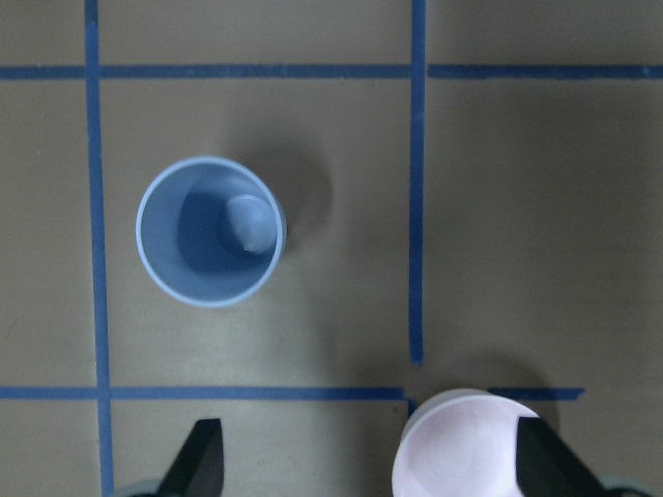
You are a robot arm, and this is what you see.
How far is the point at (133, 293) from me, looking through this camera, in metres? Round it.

around 0.35 metres

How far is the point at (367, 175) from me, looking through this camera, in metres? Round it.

around 0.34 metres

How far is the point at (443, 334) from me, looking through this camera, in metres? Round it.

around 0.35 metres

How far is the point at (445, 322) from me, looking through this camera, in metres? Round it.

around 0.35 metres

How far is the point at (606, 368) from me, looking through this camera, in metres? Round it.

around 0.35 metres

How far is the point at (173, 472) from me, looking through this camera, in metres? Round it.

around 0.11 metres

